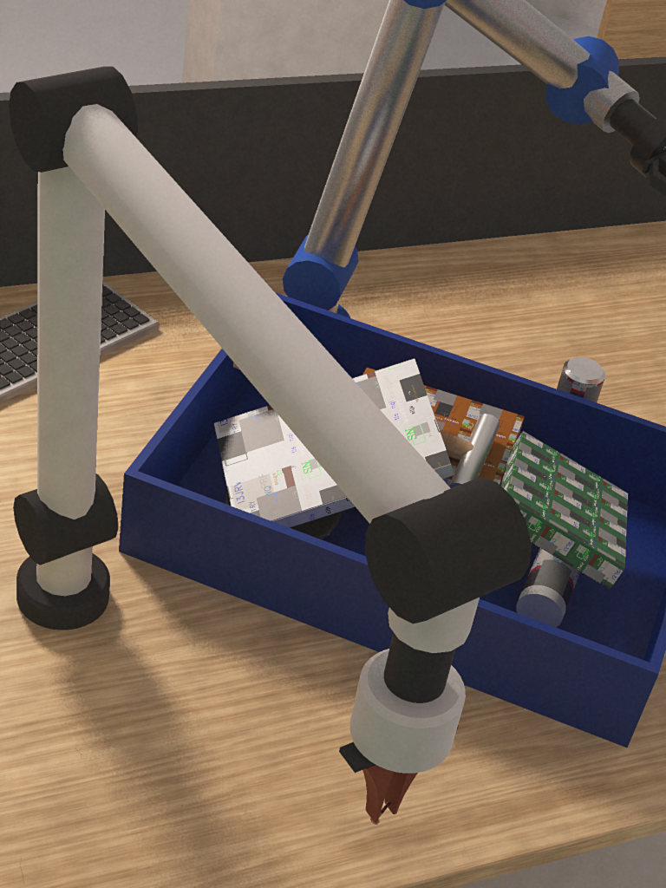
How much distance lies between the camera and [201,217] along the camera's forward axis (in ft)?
3.89

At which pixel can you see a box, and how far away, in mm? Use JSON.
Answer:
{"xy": [569, 509], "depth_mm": 1654}

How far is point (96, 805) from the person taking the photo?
4.820 feet

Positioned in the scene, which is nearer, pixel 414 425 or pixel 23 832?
pixel 23 832

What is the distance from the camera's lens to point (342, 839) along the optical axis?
1.48 metres

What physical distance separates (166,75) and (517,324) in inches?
99.85

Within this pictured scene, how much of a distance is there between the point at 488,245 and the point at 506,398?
1.614 feet

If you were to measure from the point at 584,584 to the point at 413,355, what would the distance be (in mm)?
357

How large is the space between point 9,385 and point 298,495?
430mm

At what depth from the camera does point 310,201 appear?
2237 mm

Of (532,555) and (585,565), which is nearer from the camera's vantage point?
(585,565)

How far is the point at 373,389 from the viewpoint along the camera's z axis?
5.854ft

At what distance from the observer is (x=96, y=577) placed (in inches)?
64.80

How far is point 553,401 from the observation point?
6.140ft

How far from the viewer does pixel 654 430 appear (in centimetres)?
184.3

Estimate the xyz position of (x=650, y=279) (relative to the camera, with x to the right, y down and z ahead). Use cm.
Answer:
(48.2, -24.9, 231.3)

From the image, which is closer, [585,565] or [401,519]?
[401,519]

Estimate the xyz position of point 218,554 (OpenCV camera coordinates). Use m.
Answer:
(-0.126, 0.121, 1.671)
